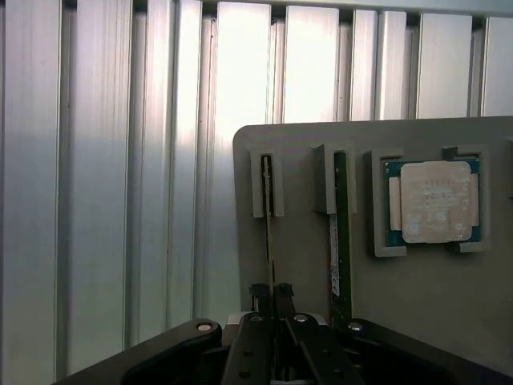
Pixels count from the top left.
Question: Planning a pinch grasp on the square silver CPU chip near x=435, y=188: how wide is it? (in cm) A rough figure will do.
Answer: 4 centimetres

